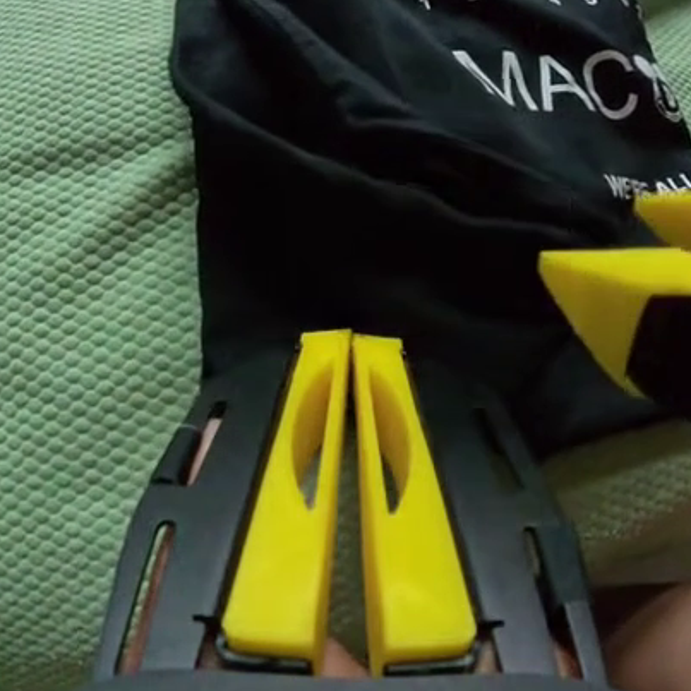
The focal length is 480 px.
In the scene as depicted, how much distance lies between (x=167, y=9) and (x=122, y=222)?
0.146 meters

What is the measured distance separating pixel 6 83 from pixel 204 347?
19.7cm

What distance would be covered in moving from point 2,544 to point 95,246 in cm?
13.7

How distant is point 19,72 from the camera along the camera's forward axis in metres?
0.208

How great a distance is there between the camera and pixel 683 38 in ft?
0.905

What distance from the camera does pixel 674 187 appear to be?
0.221 m

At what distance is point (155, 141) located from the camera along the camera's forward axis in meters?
0.211

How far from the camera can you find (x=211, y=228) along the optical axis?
198 millimetres

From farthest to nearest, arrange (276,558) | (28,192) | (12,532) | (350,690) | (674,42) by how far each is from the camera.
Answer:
(674,42) > (28,192) > (12,532) > (276,558) > (350,690)

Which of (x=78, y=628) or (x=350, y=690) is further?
(x=78, y=628)

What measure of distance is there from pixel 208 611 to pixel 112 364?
0.490 ft

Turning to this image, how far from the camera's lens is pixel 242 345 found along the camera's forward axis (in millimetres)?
189

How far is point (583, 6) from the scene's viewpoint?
22.5 cm

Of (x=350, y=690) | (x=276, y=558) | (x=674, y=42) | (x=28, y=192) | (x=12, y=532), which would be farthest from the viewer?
(x=674, y=42)

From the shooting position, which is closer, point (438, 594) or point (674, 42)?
point (438, 594)

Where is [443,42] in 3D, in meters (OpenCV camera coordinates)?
(0.049, -0.157, 0.218)

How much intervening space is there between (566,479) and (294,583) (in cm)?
16.2

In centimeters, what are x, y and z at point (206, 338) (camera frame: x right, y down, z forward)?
(-5.7, -0.3, 19.2)

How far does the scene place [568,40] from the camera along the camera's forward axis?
0.723ft

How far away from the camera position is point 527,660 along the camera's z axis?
5.8 centimetres

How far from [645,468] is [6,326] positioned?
299 mm

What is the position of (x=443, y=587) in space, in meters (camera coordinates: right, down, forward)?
(0.015, 0.038, 0.068)
